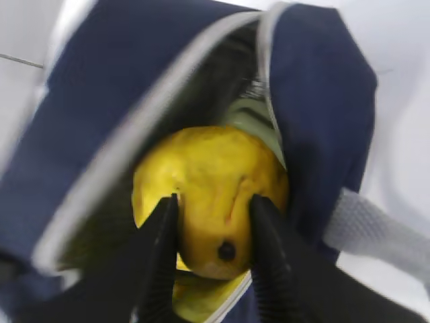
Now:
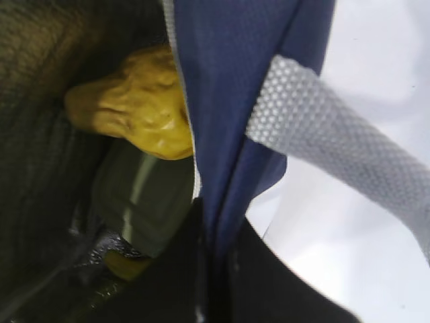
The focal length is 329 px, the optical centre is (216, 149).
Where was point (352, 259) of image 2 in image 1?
out of view
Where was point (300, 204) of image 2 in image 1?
out of view
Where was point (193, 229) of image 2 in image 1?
on the gripper
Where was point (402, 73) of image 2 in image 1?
out of view
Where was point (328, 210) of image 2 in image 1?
out of view
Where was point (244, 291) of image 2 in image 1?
on the gripper
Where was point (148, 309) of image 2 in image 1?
on the gripper
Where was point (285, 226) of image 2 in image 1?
out of view
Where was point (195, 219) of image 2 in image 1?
on the gripper
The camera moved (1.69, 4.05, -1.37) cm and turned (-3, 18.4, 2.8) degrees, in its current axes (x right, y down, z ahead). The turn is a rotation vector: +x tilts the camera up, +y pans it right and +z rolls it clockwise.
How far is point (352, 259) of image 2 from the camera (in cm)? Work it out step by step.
In image 1: out of view, so can't triangulate
Depth ≈ 28.2 cm
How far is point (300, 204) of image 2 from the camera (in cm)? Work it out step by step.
In image 1: out of view, so can't triangulate
Depth ≈ 29.3 cm
